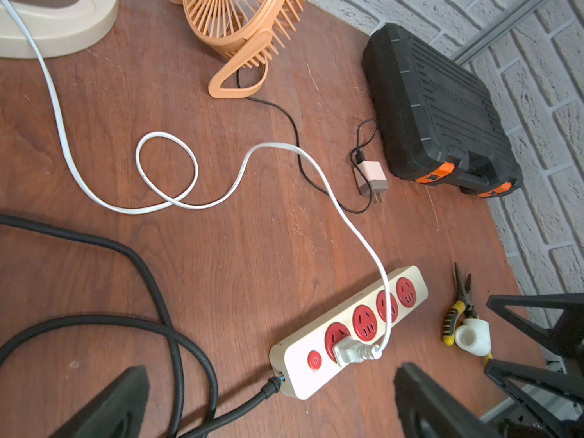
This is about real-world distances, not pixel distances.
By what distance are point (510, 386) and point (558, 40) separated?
745mm

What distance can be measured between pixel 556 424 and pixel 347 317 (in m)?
0.182

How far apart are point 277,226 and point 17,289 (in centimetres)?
22.0

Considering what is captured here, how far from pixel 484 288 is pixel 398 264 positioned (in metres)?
0.239

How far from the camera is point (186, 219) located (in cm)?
24.4

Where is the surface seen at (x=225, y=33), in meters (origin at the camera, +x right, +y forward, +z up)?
(-0.069, 0.268, 0.178)

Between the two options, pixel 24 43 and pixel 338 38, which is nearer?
pixel 24 43

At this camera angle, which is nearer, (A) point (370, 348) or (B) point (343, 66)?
(A) point (370, 348)

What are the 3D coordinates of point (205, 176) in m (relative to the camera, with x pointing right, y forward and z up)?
(-0.091, 0.268, 0.041)

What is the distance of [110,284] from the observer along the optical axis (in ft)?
0.646

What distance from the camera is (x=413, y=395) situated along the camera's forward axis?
84 mm

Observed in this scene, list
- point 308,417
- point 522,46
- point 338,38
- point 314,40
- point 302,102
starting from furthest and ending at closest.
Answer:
point 522,46
point 338,38
point 314,40
point 302,102
point 308,417

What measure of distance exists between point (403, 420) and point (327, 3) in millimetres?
660

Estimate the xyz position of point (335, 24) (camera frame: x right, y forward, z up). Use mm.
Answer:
(81, 515, 348)

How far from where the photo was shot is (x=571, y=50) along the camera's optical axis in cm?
61.2

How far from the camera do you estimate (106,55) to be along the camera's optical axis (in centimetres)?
24.9

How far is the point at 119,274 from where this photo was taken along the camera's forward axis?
0.663 feet

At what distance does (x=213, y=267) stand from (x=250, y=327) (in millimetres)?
64

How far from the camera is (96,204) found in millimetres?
207

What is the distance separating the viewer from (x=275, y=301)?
0.887 ft

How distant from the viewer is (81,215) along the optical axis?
0.199 metres

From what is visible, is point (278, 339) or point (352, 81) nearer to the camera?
point (278, 339)

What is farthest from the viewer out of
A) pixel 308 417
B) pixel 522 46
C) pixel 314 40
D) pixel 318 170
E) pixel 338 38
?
pixel 522 46
